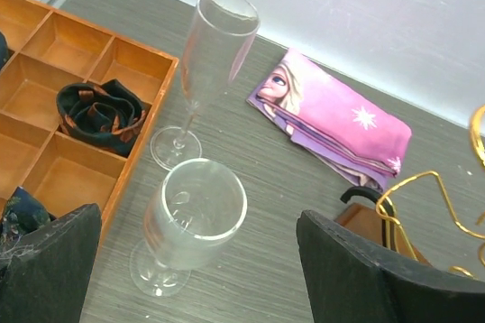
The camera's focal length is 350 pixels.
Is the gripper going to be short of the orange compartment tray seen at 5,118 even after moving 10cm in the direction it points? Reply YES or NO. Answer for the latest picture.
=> YES.
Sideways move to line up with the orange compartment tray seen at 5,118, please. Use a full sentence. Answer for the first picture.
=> Laterally, the orange compartment tray seen at 5,118 lies away from the gripper tips by 20.7cm to the left.
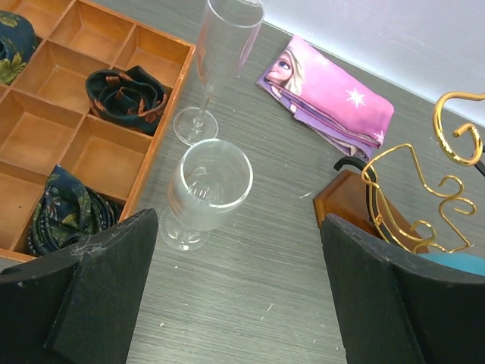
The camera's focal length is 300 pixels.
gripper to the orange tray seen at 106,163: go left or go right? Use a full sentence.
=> For alignment with the orange tray seen at 106,163, the direction of travel is left.
